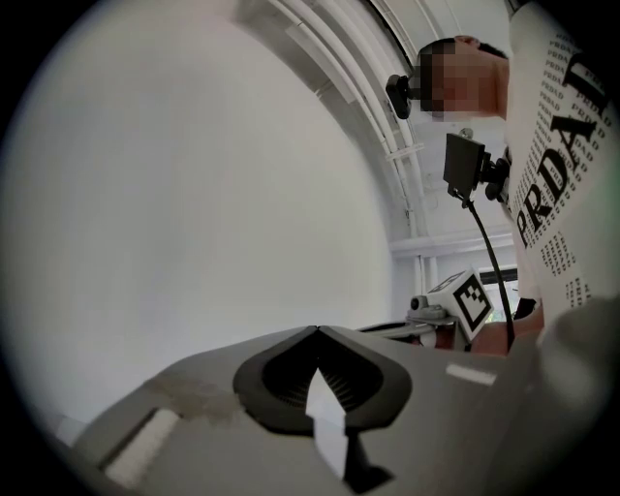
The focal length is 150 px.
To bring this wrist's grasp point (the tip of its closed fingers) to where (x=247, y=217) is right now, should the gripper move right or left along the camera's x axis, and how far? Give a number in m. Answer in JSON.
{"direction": "left", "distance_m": 0.225}

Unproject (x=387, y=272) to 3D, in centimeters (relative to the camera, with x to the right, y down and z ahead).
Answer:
(98.0, 29.8, 174.3)

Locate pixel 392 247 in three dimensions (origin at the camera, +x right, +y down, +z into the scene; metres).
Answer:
(1.105, -0.028, 1.843)

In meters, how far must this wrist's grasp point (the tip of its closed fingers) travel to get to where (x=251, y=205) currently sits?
0.475

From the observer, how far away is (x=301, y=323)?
1.974 ft

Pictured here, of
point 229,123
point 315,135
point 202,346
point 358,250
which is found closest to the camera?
point 202,346

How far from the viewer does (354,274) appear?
1.013 meters

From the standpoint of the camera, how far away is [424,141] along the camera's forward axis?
153.3cm

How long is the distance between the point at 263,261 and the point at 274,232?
11.8 centimetres

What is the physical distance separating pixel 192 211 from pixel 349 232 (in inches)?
35.42

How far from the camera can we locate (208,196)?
36.9 cm

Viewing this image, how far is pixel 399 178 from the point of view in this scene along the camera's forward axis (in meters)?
1.632

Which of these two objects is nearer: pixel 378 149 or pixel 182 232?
pixel 182 232

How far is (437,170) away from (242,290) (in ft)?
10.126

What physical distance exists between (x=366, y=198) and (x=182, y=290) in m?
1.537

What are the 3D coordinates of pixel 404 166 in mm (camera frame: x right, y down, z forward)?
(1181, -1066, 1532)

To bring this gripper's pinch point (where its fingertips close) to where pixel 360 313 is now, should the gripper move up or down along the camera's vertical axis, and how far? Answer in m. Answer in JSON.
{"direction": "down", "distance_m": 0.448}

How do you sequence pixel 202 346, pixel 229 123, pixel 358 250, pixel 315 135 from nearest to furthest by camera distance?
pixel 202 346, pixel 229 123, pixel 315 135, pixel 358 250

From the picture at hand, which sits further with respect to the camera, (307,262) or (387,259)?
(387,259)

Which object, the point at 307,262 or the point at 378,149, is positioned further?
the point at 378,149

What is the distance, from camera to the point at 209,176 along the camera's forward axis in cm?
36.9

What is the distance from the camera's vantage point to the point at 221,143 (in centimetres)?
39.2

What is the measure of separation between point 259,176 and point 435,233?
2.378 m

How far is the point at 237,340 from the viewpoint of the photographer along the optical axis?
0.390m

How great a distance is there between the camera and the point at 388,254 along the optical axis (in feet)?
6.068

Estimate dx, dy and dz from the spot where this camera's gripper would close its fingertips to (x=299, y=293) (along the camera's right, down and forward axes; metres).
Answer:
(-0.059, 0.134, 0.503)

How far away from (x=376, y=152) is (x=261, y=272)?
7.996 ft
